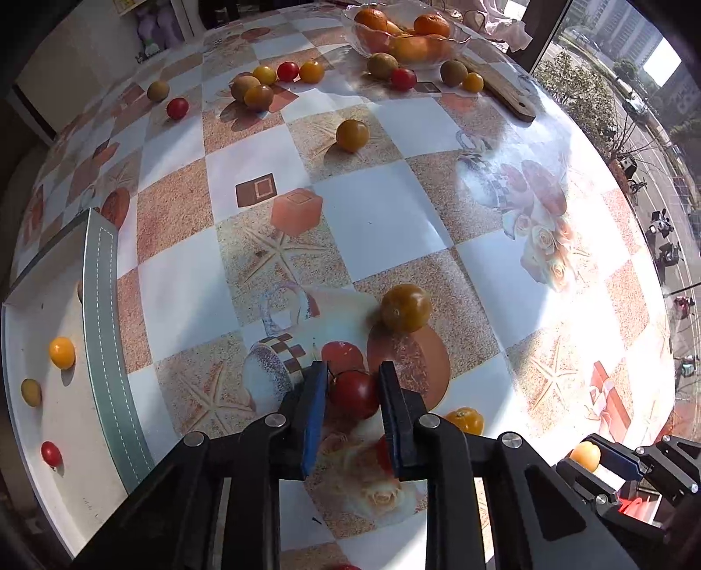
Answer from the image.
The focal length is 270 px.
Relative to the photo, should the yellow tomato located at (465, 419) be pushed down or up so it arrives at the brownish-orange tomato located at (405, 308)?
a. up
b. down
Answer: a.
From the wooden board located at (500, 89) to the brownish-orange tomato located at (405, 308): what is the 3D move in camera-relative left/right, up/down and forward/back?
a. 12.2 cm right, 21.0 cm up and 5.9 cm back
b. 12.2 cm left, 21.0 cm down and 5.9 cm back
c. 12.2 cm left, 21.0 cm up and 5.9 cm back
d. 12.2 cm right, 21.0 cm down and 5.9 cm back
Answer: b.
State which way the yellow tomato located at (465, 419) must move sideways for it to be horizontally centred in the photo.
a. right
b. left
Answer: b.
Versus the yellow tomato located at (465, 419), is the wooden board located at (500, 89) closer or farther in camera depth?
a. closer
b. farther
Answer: b.
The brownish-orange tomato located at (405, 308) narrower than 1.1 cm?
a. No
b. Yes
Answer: a.
